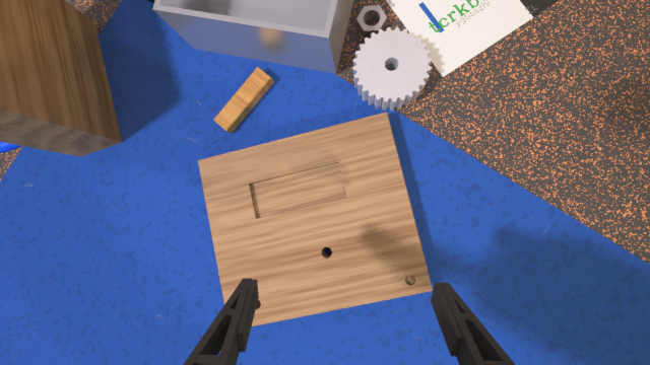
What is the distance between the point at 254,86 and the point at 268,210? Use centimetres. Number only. 9.3
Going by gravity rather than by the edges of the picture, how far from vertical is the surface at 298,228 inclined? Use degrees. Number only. 90
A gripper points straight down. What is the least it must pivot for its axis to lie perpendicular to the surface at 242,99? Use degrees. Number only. 1
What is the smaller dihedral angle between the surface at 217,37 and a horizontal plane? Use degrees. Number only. 90
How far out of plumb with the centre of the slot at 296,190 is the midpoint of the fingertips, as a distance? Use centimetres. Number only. 6.1
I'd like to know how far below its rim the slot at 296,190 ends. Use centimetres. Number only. 0.4
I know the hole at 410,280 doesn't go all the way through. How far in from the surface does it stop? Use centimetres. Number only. 0.3
